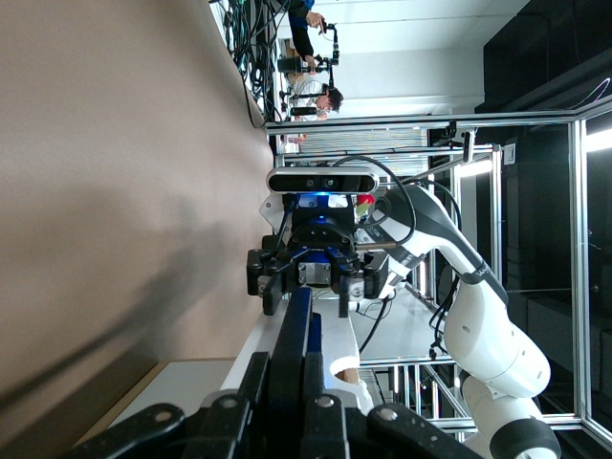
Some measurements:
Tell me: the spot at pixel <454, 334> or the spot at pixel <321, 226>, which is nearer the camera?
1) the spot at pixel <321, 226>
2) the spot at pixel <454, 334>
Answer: 1)
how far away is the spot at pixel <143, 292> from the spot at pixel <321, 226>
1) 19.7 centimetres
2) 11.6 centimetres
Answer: 1)
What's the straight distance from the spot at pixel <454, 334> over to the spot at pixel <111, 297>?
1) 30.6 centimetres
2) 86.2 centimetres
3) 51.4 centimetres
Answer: 3)
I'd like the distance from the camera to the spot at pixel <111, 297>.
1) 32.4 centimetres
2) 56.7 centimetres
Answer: 1)
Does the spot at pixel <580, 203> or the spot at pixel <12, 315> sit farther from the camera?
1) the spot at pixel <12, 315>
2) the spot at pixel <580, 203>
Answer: 2)
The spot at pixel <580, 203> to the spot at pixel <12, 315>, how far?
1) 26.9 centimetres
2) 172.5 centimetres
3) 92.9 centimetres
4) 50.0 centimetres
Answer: 2)
